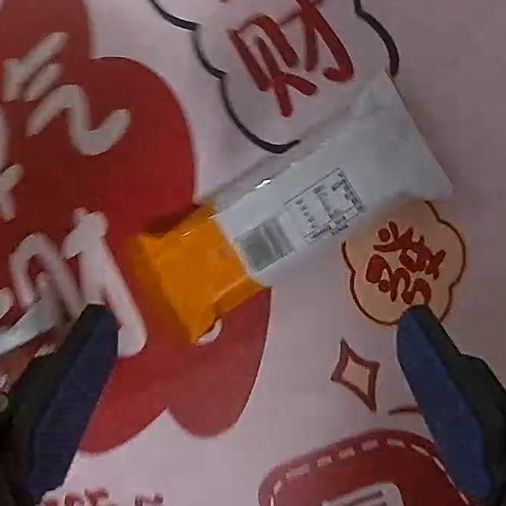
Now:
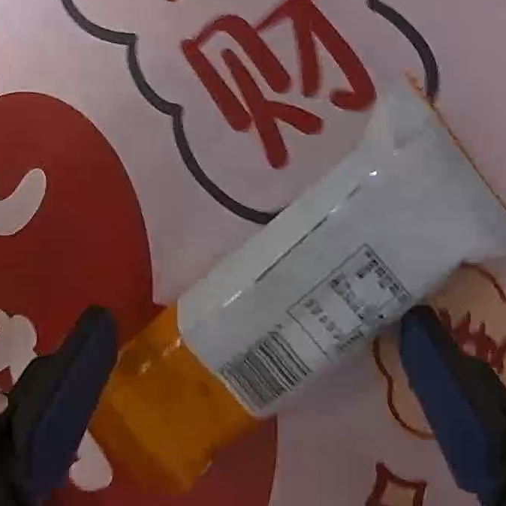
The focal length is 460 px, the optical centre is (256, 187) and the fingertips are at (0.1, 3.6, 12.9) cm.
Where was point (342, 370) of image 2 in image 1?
[318, 257]
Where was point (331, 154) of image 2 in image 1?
[321, 110]
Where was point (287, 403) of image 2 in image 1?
[279, 277]
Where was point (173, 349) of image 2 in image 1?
[201, 235]
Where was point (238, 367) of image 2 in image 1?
[248, 249]
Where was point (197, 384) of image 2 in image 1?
[217, 253]
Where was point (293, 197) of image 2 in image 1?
[294, 137]
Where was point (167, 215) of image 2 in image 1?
[210, 143]
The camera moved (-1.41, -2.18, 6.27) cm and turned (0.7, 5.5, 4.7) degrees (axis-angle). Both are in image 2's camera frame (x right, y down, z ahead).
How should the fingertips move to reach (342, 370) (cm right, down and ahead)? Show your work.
Match in image 1: (318, 257)
Lens distortion: too large to triangulate
Estimated depth: about 12.0 cm
Right of the camera: about 2.4 cm
Down from the camera: about 5.1 cm
Offset = (right, down, depth) - fingertips = (2.4, 5.1, 12.0) - (0.1, 3.6, 12.9) = (2.3, 1.5, -0.9) cm
Would the fingertips close on that exact spot? maybe
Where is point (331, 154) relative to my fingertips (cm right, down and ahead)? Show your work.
Match in image 1: (321, 110)
Lens distortion: small
Without the rotation = (321, 110) rotated by (-0.7, -5.5, -4.7) degrees = (270, 113)
Shift in x = 270 - 331 = -61 px
Pixels from centre = 270 - 256 = 14 px
Depth = (focal length * move right - pixels from centre * move ahead) / shift = (460 * (-1.41) - 14 * 6.27) / (-61) = (-648.6 - 87.78) / (-61) = -736.38 / (-61) = 12.1 cm
Right of the camera = (x - centre x) * depth / focal length = (331 - 256) * 12.1 / 460 = 2.0 cm
Down from the camera = (y - centre y) * depth / focal length = (154 - 187) * 12.1 / 460 = -0.9 cm
Offset = (right, down, depth) - fingertips = (2.0, -0.9, 12.1) - (0.1, 3.6, 12.9) = (1.9, -4.5, -0.8) cm
Would the fingertips close on that exact spot? no
